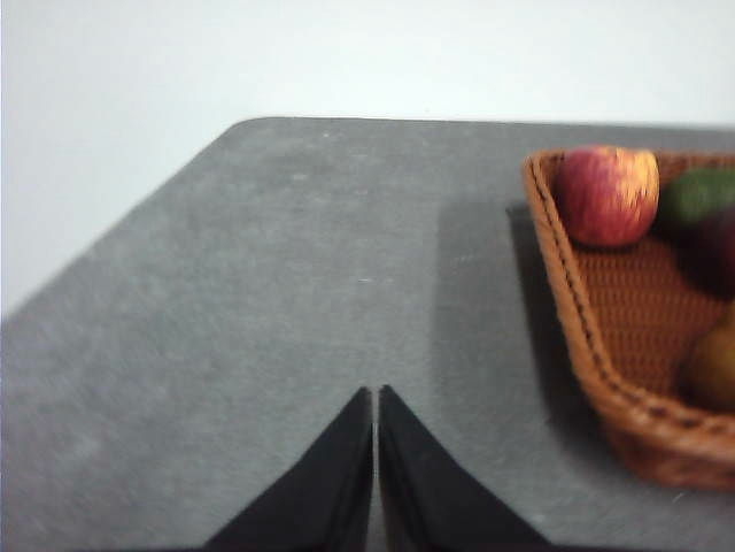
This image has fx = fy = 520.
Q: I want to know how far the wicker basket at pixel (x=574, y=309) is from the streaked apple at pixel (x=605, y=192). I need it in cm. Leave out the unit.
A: 14.4
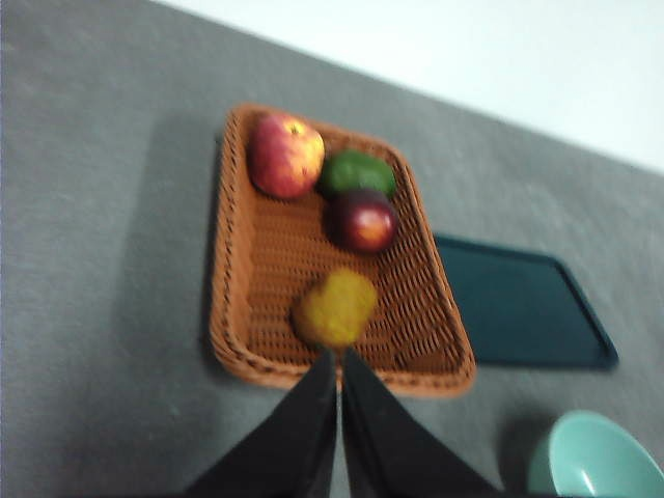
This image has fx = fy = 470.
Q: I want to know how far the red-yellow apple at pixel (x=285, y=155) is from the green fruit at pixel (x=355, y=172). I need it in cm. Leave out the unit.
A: 7.5
